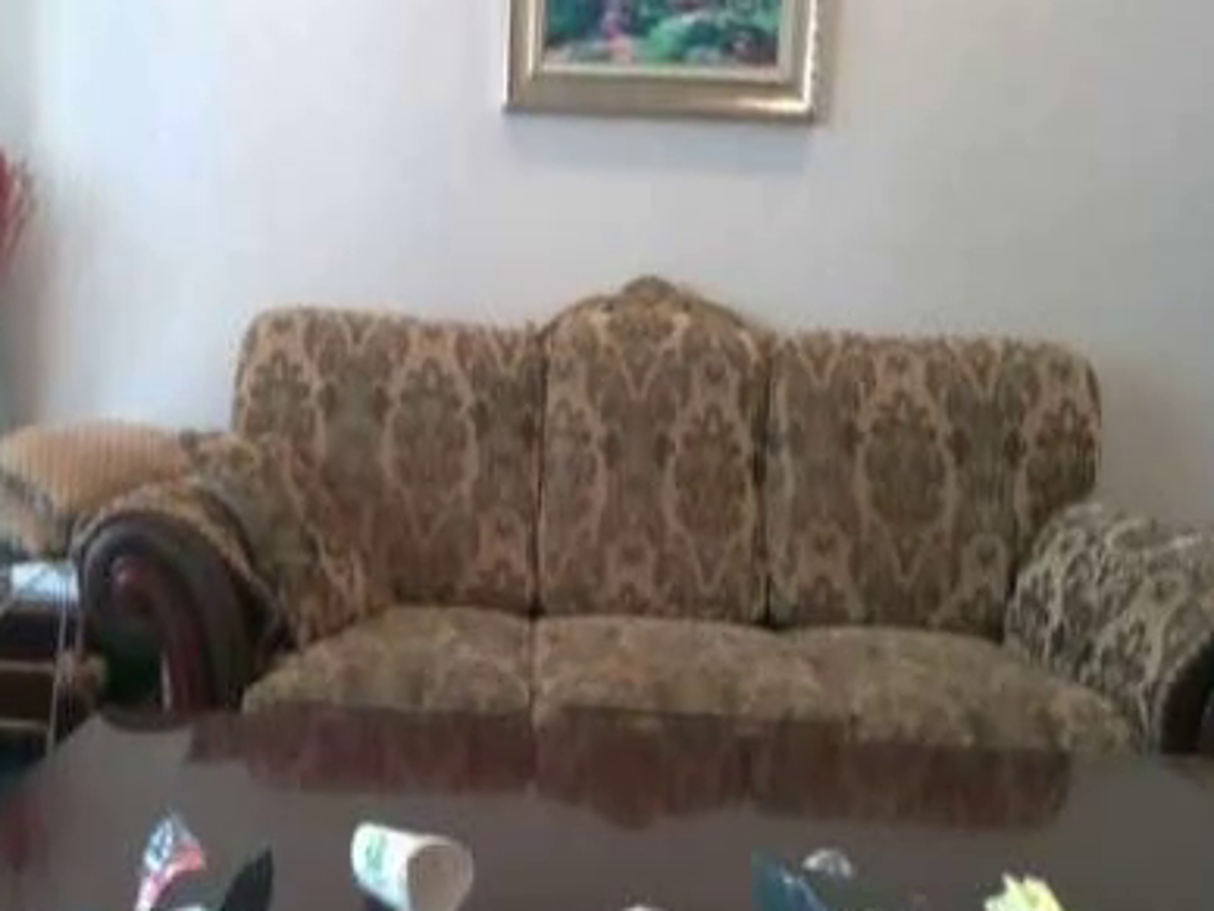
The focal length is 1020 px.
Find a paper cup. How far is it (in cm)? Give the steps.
Location: (411, 874)
Opposite edges: (351, 842), (465, 899)
Size in the image = √((465 - 351)² + (899 - 842)²) = 127 px
Actual size ≈ 12.1 cm
Distance from the camera = focal length × actual size / size in the image = 1020 × 12.1 / 127 = 97.2 cm
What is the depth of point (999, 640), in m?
2.29
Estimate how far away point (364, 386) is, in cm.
243.7
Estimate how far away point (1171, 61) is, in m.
2.51
